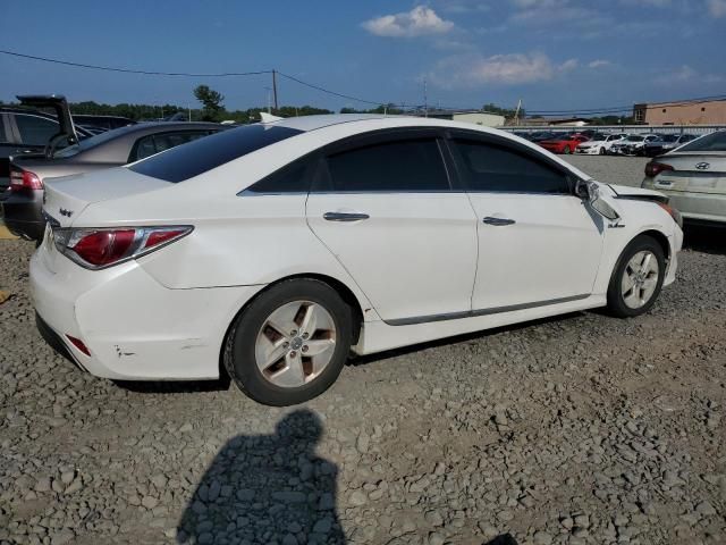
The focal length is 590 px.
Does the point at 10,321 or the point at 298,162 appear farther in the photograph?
the point at 10,321

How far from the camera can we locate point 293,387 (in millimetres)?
3158

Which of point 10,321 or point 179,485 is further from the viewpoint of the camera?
point 10,321

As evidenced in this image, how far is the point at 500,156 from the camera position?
12.8 ft

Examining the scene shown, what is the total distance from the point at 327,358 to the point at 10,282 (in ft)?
12.0

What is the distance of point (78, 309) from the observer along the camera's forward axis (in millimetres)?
2691

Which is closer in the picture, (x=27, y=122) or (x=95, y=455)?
(x=95, y=455)

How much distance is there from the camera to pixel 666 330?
4480 millimetres

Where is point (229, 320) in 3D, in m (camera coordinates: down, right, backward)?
(0.24, -0.65, -2.88)

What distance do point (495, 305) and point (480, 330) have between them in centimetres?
28

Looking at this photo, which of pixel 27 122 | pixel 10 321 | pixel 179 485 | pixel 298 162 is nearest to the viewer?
pixel 179 485

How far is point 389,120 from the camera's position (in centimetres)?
356

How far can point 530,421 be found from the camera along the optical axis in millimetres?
3145

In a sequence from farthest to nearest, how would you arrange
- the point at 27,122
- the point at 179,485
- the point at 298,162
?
1. the point at 27,122
2. the point at 298,162
3. the point at 179,485

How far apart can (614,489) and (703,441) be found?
746 mm

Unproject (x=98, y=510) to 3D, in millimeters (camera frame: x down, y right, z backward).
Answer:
(957, -1066, -2369)

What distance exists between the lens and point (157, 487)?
2.52m

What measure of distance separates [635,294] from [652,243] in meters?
0.43

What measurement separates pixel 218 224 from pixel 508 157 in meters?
2.07

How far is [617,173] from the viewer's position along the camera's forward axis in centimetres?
1994

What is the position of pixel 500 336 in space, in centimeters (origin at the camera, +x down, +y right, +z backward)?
(46, 100, -425)

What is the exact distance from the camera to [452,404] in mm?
3299

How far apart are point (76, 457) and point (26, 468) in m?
0.20
